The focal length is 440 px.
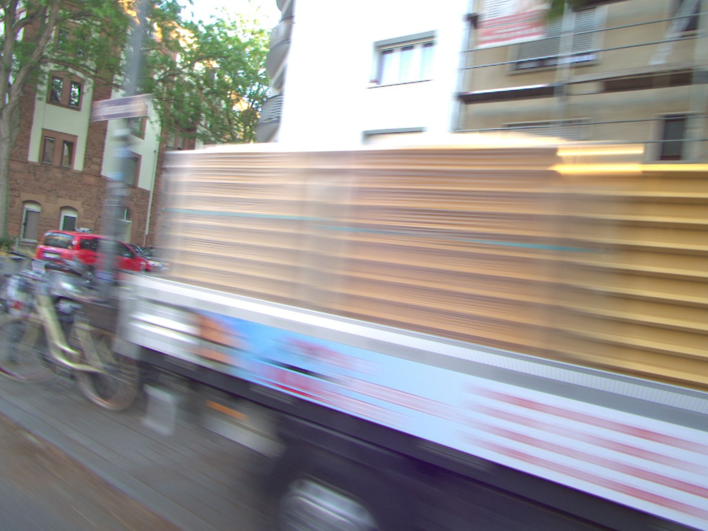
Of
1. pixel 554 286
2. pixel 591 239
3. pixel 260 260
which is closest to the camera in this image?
pixel 591 239

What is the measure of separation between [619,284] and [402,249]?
85 cm

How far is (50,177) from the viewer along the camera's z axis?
29653 millimetres

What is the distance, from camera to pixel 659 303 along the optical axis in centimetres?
143

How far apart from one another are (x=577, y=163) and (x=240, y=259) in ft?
5.67

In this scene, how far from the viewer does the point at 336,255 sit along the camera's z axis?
2090mm

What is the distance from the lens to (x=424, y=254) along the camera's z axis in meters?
1.96

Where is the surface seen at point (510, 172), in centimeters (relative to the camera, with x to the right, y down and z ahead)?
(60, -34, 166)

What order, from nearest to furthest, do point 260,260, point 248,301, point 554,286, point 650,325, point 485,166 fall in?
1. point 650,325
2. point 554,286
3. point 485,166
4. point 248,301
5. point 260,260

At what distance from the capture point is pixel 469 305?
1805 millimetres

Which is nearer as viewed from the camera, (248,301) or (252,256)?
(248,301)

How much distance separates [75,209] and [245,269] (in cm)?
3394

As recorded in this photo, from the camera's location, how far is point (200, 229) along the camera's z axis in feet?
8.74

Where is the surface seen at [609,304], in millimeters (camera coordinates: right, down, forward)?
(1016, 148, 1683)

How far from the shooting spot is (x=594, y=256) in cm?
151

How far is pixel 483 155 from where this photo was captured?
170 centimetres

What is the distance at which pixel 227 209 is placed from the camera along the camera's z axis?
2547mm

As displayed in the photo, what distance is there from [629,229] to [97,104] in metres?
4.82

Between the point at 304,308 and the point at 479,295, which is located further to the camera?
the point at 304,308

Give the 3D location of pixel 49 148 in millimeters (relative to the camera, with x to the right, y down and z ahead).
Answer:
(-23833, -8858, 35714)

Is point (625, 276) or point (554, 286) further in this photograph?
point (554, 286)

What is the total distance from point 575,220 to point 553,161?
225 mm

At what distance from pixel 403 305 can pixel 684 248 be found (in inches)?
40.8
